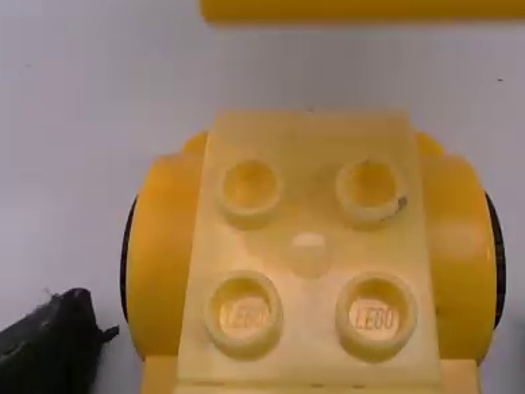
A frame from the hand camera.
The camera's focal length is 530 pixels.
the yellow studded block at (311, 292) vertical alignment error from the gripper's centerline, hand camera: 0.9 in up
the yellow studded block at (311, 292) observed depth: 2.7 in
